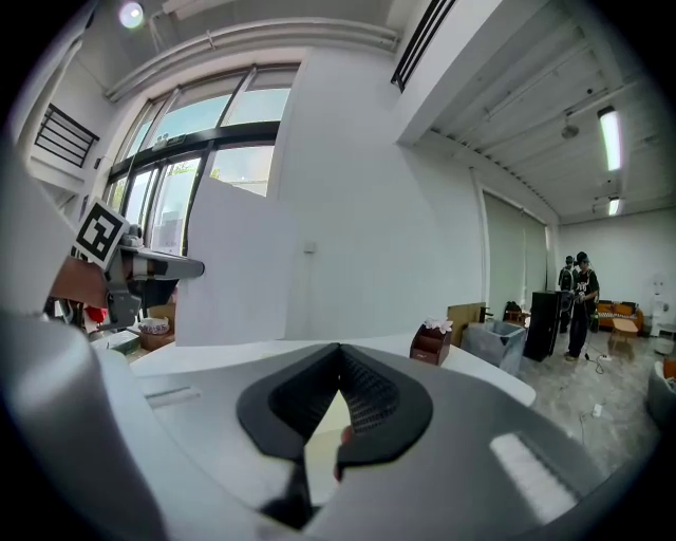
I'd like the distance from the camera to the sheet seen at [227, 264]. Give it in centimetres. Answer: 24.1 centimetres or so.
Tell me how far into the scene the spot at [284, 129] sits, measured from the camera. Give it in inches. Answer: Approximately 46.3 inches.
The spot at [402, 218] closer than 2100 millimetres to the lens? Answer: Yes
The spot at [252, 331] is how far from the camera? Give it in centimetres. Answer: Estimated at 27.0 centimetres.
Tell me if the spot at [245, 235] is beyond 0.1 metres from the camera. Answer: Yes
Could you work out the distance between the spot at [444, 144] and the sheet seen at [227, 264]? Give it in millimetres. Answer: 2227 millimetres or so.
